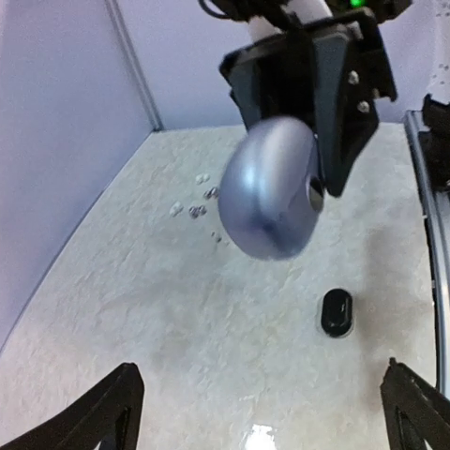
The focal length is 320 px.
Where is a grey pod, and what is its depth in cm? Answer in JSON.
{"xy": [270, 202], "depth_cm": 10.7}
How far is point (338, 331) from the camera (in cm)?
37.1
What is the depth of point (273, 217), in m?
0.107
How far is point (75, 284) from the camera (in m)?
0.523
